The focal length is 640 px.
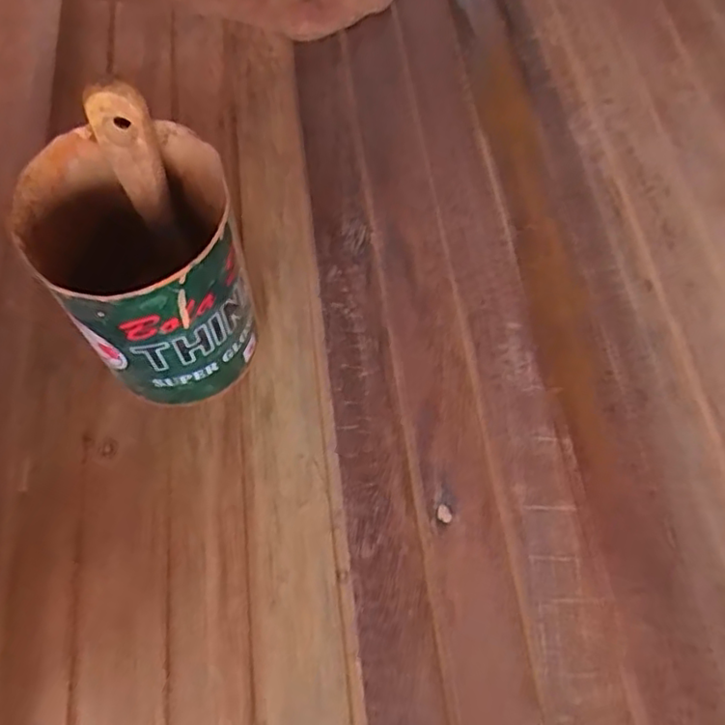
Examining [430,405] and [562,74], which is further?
[562,74]

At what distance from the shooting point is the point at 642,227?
466 millimetres

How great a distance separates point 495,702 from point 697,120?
457 millimetres

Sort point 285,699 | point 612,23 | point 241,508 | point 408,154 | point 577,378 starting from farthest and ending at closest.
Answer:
point 612,23 → point 408,154 → point 577,378 → point 241,508 → point 285,699

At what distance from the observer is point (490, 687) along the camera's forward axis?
1.134 ft

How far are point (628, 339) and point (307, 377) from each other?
21.6 centimetres

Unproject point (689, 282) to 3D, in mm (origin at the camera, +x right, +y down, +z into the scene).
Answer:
(233, -57, 456)

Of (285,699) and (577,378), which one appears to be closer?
(285,699)

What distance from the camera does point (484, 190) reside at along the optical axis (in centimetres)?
47.8

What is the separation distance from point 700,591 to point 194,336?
1.043 feet

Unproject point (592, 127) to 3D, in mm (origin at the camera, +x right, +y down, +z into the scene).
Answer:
(181, -185, 501)

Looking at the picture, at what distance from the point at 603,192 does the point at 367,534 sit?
0.305 m

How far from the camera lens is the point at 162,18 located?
52.7 cm

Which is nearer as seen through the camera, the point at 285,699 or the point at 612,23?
the point at 285,699

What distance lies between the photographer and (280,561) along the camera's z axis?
0.365m

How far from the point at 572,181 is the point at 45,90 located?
1.353ft

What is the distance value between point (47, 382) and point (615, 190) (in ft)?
1.379

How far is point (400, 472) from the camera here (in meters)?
0.390

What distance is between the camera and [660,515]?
388mm

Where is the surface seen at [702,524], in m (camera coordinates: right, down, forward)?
(0.203, 0.097, 0.386)

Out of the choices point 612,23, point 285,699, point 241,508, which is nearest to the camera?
point 285,699

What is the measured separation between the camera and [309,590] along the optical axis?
361 mm

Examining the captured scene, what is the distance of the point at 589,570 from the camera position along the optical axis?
0.371 m
